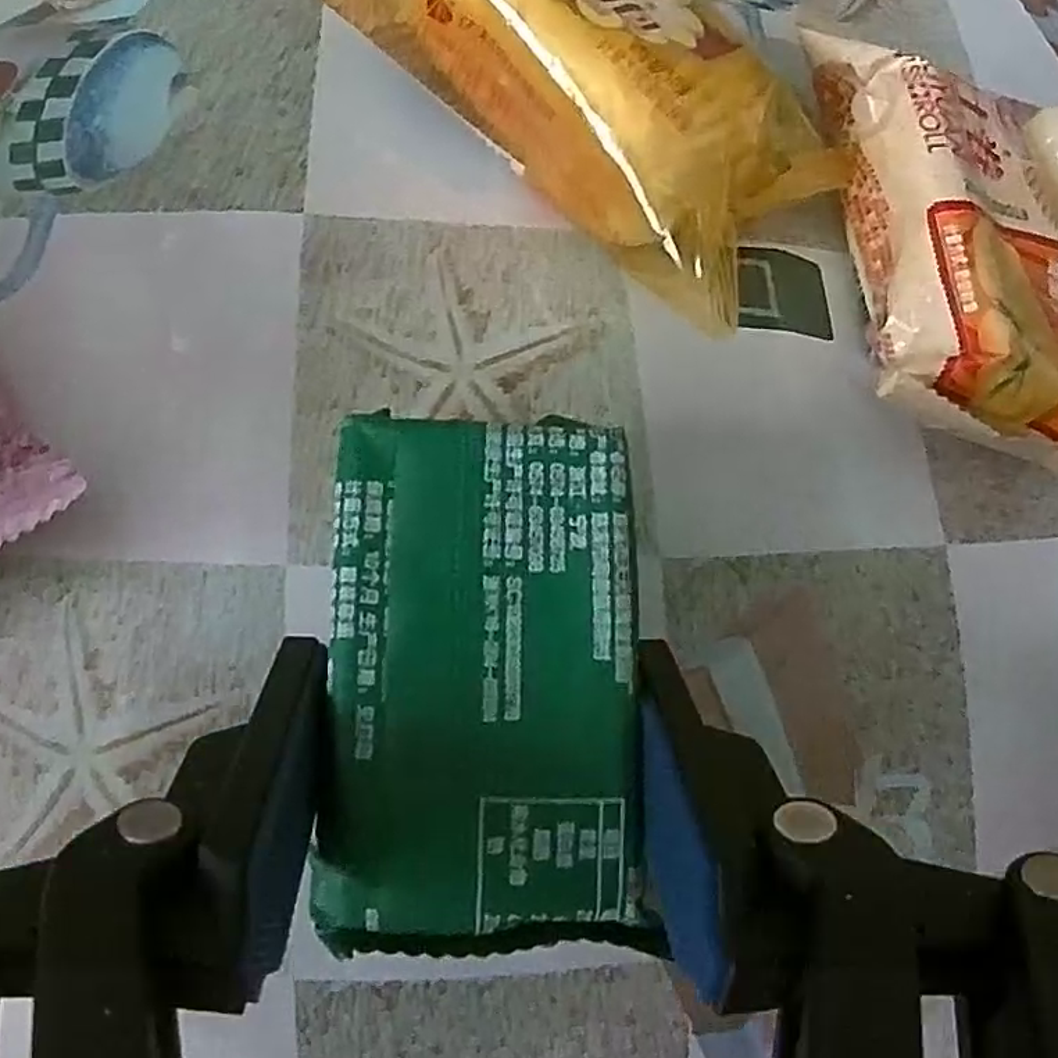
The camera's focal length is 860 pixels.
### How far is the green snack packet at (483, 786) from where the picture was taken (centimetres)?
9.9

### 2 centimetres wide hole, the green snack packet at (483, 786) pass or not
nope

